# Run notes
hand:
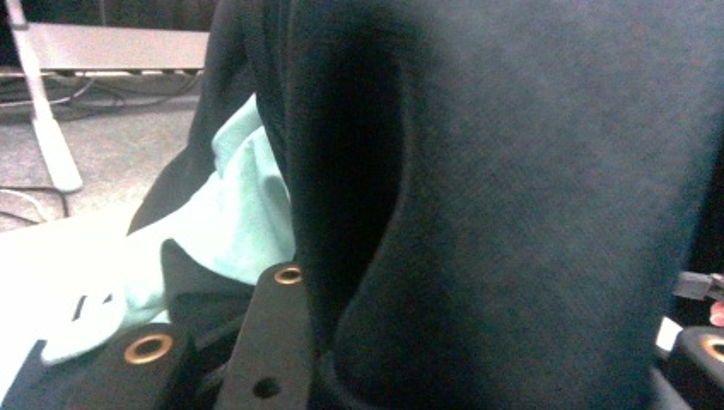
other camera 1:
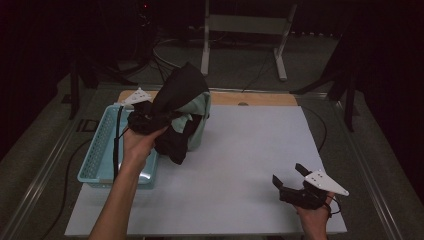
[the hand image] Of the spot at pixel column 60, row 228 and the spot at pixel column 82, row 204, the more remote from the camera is the spot at pixel column 82, row 204.
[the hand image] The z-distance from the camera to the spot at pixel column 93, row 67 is 1.42 metres.
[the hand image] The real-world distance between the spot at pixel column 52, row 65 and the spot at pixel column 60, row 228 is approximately 1.38 metres.
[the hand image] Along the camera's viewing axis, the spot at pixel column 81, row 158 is 1.34 metres out.
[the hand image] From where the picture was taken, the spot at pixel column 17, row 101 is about 1.46 metres away.
